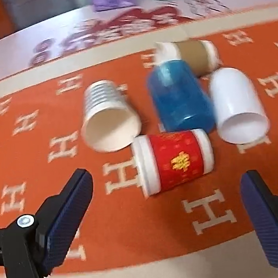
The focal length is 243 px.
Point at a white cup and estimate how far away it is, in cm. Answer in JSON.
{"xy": [236, 105], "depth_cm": 27.5}
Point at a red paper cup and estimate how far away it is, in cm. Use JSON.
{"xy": [174, 161], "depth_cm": 24.3}
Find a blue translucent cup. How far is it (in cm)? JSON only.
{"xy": [180, 97], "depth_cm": 30.3}
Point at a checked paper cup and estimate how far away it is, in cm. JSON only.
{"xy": [108, 116], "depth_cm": 29.9}
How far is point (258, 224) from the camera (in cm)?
9.2
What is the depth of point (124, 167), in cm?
30.8
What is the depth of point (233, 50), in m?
0.45
